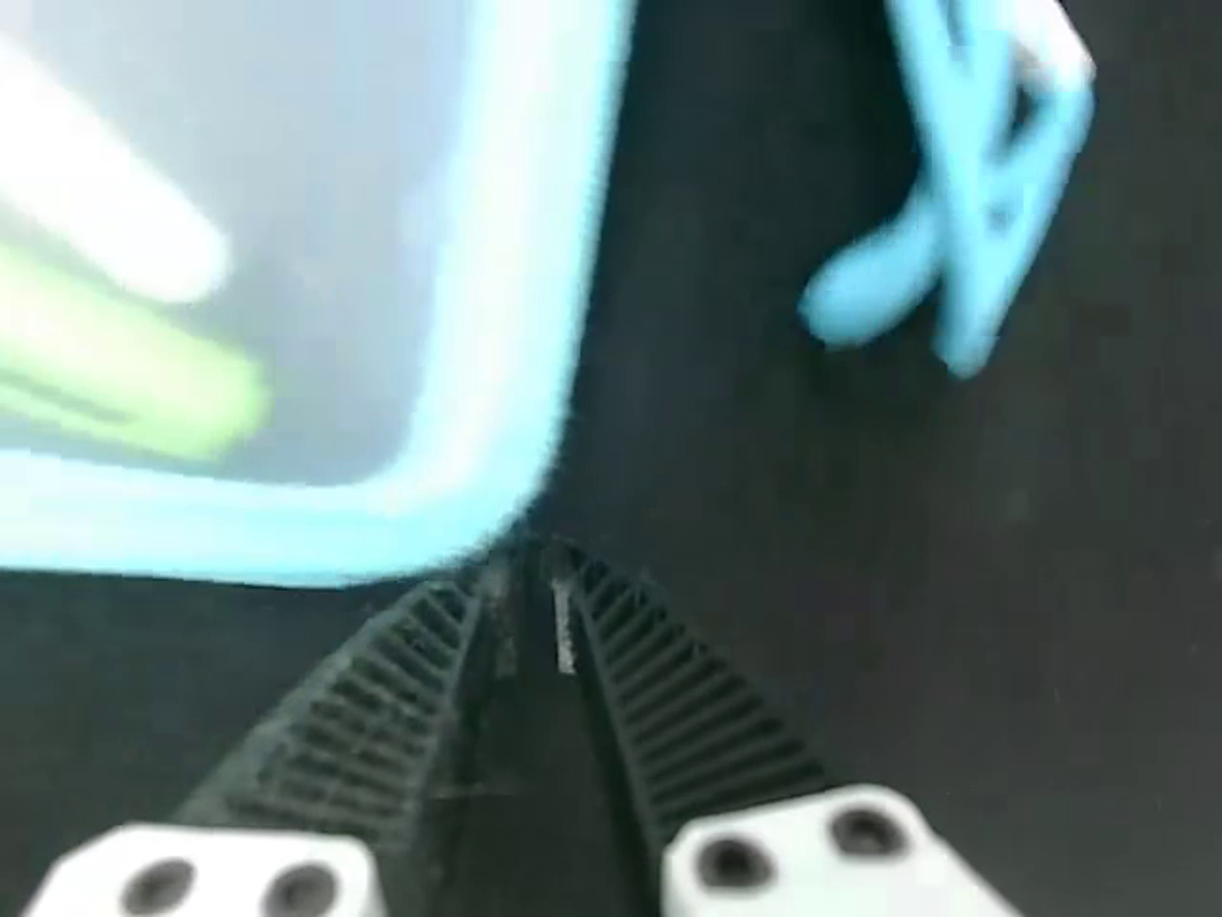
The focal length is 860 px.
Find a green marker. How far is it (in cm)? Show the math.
Pixel: (100, 367)
Edges: (88, 435), (144, 307)
Size in the image = √((144 - 88)² + (435 - 307)²) = 140 px
Actual size ≈ 1.8 cm
Distance from the camera = focal length × actual size / size in the image = 860 × 1.8 / 140 = 11.1 cm
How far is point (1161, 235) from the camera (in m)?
0.176
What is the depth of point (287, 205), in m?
0.118
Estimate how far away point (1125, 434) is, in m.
0.179
